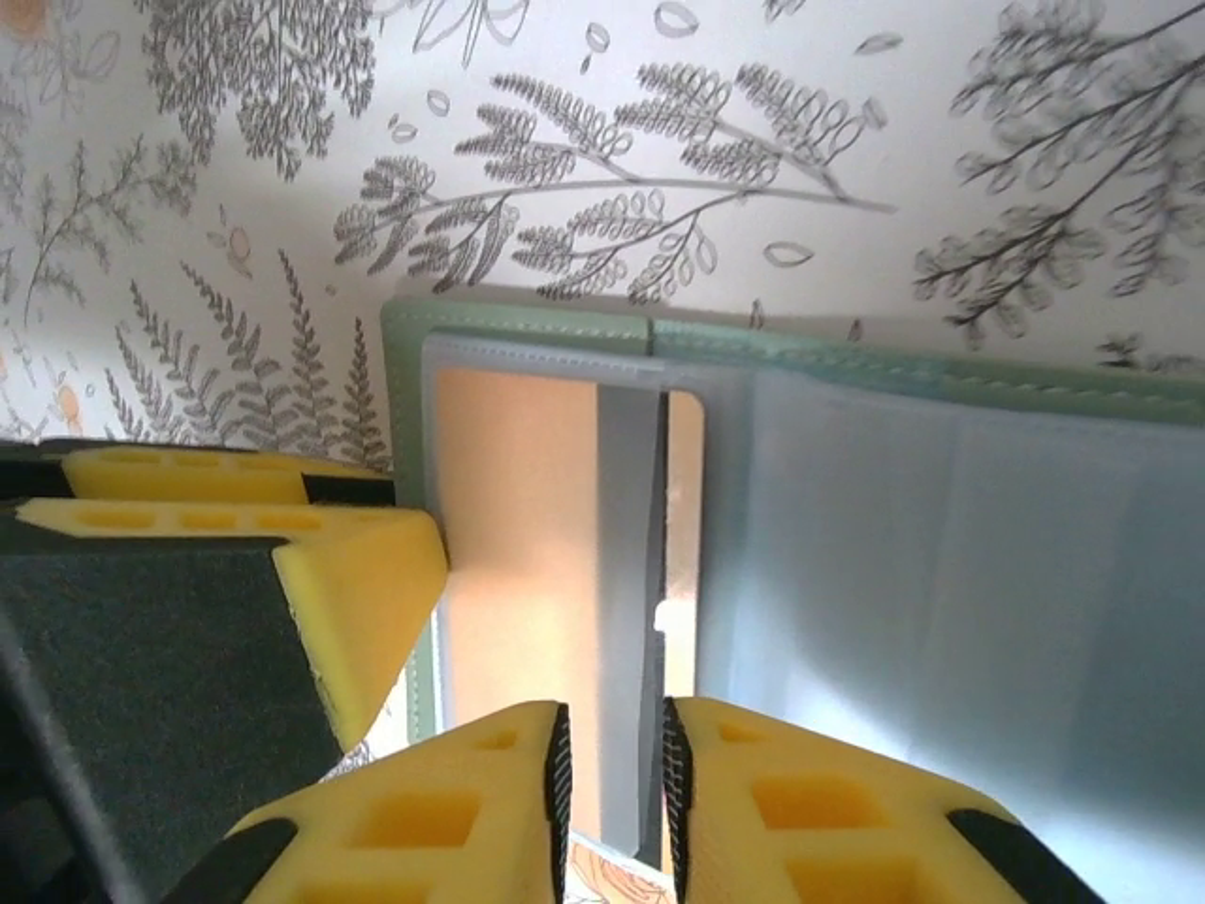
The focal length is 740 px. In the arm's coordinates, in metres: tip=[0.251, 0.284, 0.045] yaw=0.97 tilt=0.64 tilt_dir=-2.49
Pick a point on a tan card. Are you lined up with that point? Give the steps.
Tan card: pixel (511, 565)
Where the gripper would land if it went straight down: (726, 632)
Offset right in the image: about -0.042 m
Offset up in the image: about 0.004 m
Image right, in the arm's axes = (cos(yaw), sin(yaw)) = (cos(0.97), sin(0.97)) = (0.565, 0.825)
Image up, in the arm's axes = (-sin(yaw), cos(yaw)) = (-0.825, 0.565)
Move = offset right * image right + offset up * image up = -0.042 * (0.565, 0.825) + 0.004 * (-0.825, 0.565) = (-0.027, -0.032) m
Target = tip + move = (0.251, 0.284) + (-0.027, -0.032) = (0.224, 0.252) m
Distance to move = sqrt((-0.027)^2 + (-0.032)^2) = 0.042 m
Lined up (within 0.02 m)? 0.042 >= 0.02, so no
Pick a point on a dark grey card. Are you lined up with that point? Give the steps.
Dark grey card: pixel (627, 565)
Where the gripper would land if it went straight down: (726, 632)
Offset right in the image: about -0.017 m
Offset up in the image: about 0.009 m
Image right, in the arm's axes = (cos(yaw), sin(yaw)) = (cos(0.97), sin(0.97)) = (0.565, 0.825)
Image up, in the arm's axes = (-sin(yaw), cos(yaw)) = (-0.825, 0.565)
Move = offset right * image right + offset up * image up = -0.017 * (0.565, 0.825) + 0.009 * (-0.825, 0.565) = (-0.017, -0.009) m
Target = tip + move = (0.251, 0.284) + (-0.017, -0.009) = (0.234, 0.275) m
Distance to move = sqrt((-0.017)^2 + (-0.009)^2) = 0.019 m
Lined up (within 0.02 m)? 0.019 < 0.02, so yes
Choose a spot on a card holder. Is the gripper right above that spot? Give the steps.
Card holder: pixel (944, 565)
Where the gripper would land if it went straight down: (726, 632)
Offset right in the image: about 0.032 m
Offset up in the image: about 0.019 m
Image right, in the arm's axes = (cos(yaw), sin(yaw)) = (cos(0.97), sin(0.97)) = (0.565, 0.825)
Image up, in the arm's axes = (-sin(yaw), cos(yaw)) = (-0.825, 0.565)
Move = offset right * image right + offset up * image up = 0.032 * (0.565, 0.825) + 0.019 * (-0.825, 0.565) = (0.002, 0.037) m
Target = tip + move = (0.251, 0.284) + (0.002, 0.037) = (0.253, 0.321) m
Distance to move = sqrt(0.002^2 + 0.037^2) = 0.037 m
Lined up (within 0.02 m)? 0.037 >= 0.02, so no
